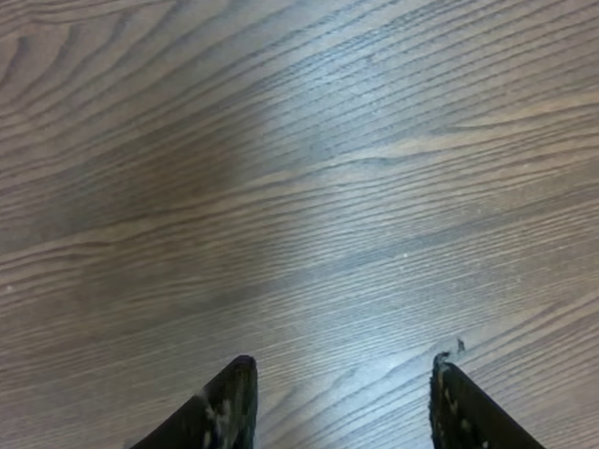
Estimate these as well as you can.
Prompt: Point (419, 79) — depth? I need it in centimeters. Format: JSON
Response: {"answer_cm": 29.6}

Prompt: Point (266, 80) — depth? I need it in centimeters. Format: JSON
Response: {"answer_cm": 29.4}

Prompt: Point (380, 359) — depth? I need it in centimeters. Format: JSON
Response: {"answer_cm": 34.8}

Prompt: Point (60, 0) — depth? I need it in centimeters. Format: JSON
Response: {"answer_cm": 27.9}

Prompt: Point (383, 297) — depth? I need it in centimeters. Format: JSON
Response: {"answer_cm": 33.5}

